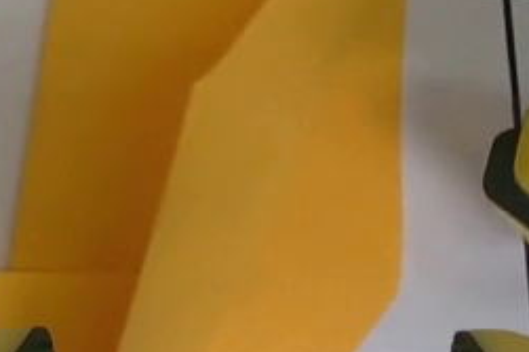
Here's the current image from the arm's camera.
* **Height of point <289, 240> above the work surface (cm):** 0
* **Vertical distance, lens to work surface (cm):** 15
